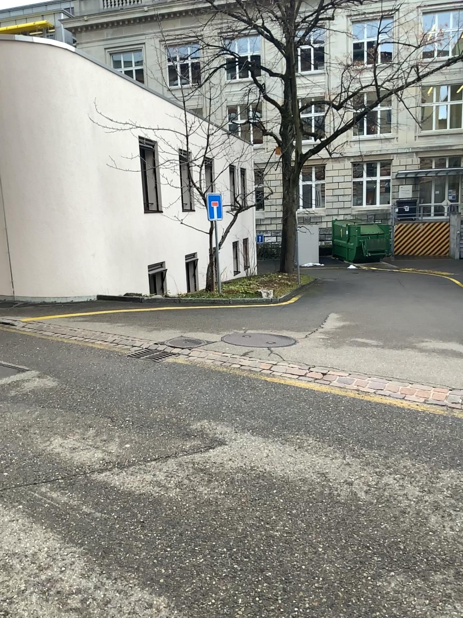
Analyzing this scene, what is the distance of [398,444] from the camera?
11.5 ft

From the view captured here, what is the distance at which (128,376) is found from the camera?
4.92m

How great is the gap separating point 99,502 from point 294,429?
5.00ft

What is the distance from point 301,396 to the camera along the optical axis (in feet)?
14.5

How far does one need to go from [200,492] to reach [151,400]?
4.95 ft

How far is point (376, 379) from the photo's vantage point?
4.83 metres

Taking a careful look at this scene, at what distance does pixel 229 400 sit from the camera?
14.2ft

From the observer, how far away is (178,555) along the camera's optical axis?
236cm

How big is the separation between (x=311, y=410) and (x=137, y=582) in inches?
86.5

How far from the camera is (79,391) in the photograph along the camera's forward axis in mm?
4473

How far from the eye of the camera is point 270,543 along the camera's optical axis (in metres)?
2.45

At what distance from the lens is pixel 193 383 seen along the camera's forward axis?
15.6 feet

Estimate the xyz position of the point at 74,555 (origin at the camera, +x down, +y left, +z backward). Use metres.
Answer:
(1.16, 0.72, -2.36)

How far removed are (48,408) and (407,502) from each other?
2.74 m

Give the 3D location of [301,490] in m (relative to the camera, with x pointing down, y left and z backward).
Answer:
(1.07, -0.40, -2.93)

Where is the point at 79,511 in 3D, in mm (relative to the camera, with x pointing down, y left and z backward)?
(1099, 792, -2697)

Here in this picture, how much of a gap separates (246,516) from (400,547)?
2.50ft
